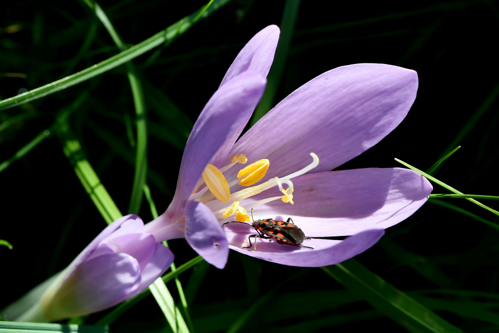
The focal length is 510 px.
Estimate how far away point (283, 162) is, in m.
0.160
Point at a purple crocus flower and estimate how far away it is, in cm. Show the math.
Pixel: (290, 164)
Edge pixels: (146, 224), (414, 98)
Apparent size = √((414 - 146)² + (224 - 98)²) = 296 px
Physical size ≈ 8.7 cm
Distance = focal length × physical size / apparent size = 510 × 8.7 / 296 = 15.0 cm
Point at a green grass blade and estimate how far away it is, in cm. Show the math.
Pixel: (140, 142)
Edge pixels: (130, 62), (137, 212)
Apparent size = √((137 - 130)² + (212 - 62)²) = 150 px
Physical size ≈ 5.4 cm
Distance = focal length × physical size / apparent size = 510 × 5.4 / 150 = 18.4 cm
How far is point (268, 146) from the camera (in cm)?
15.8
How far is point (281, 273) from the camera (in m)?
0.211
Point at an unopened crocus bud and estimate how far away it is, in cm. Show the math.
Pixel: (103, 273)
Edge pixels: (15, 319), (154, 240)
Apparent size = √((154 - 15)² + (319 - 240)²) = 160 px
Physical size ≈ 4.2 cm
Distance = focal length × physical size / apparent size = 510 × 4.2 / 160 = 13.4 cm
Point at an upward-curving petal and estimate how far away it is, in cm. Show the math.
Pixel: (348, 200)
Edge pixels: (243, 205), (430, 191)
Apparent size = √((430 - 243)² + (205 - 191)²) = 188 px
Physical size ≈ 5.6 cm
Distance = focal length × physical size / apparent size = 510 × 5.6 / 188 = 15.2 cm
